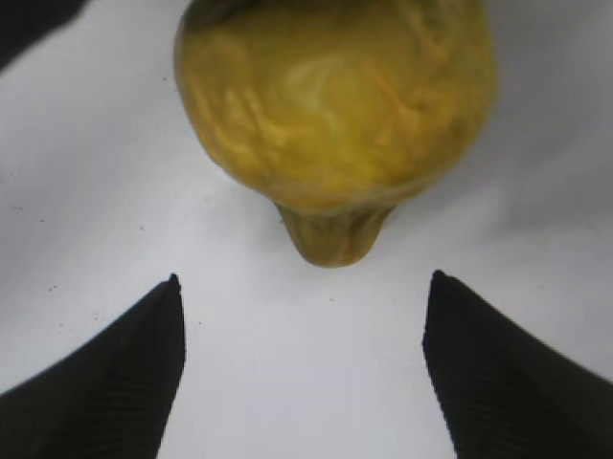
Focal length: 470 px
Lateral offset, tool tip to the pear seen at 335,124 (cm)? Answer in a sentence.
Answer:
Measured left/right from the fingertips, the pear seen at 335,124 sits 0.6 cm to the right.
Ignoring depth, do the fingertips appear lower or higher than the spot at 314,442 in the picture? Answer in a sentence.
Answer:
In the picture, the fingertips appear higher than the spot at 314,442.
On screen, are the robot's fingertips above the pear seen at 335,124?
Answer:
No.
